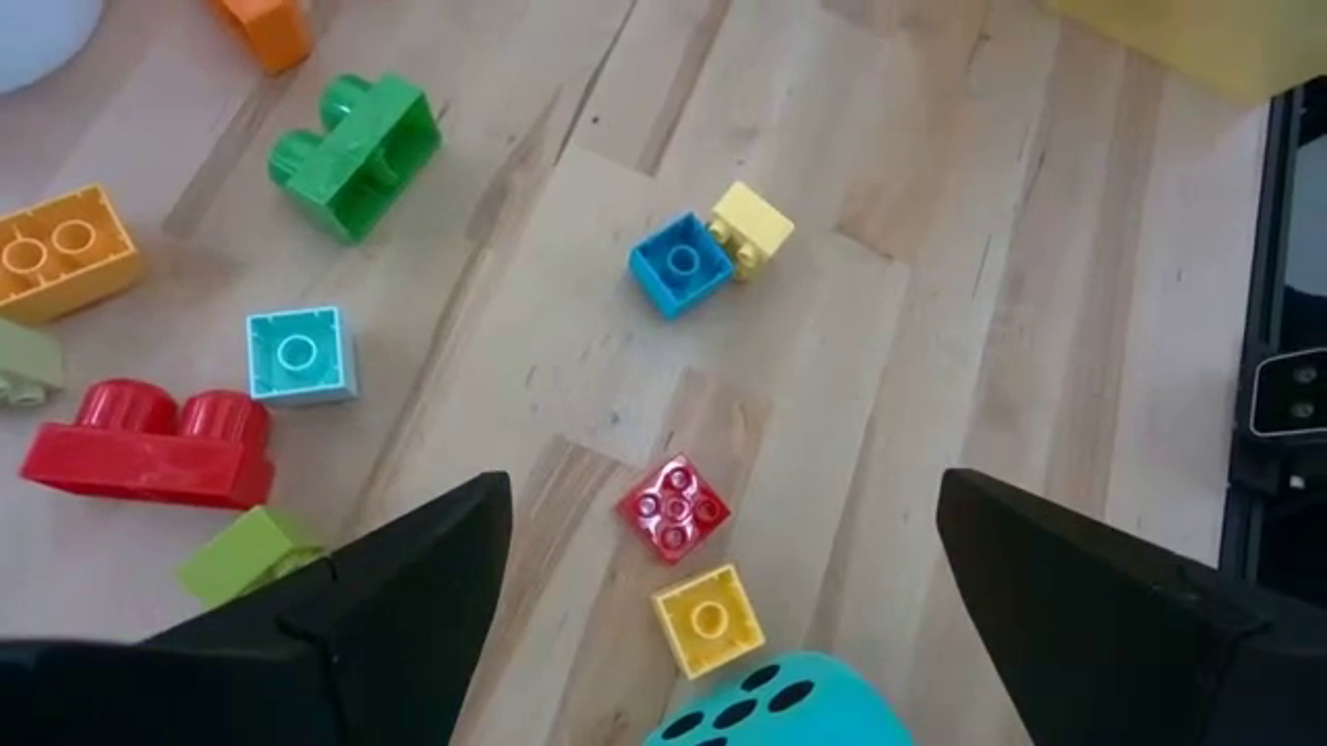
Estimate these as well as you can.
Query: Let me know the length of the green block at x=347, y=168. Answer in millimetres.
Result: ~65 millimetres.
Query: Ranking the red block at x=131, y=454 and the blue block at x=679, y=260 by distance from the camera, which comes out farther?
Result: The blue block.
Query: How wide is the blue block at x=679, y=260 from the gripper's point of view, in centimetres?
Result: ~3.5 centimetres.
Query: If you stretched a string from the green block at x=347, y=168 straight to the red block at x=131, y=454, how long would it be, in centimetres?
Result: ~12.4 centimetres.
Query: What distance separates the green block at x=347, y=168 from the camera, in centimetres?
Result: ~25.5 centimetres.
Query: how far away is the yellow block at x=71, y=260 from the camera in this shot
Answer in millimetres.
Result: ~241 millimetres.
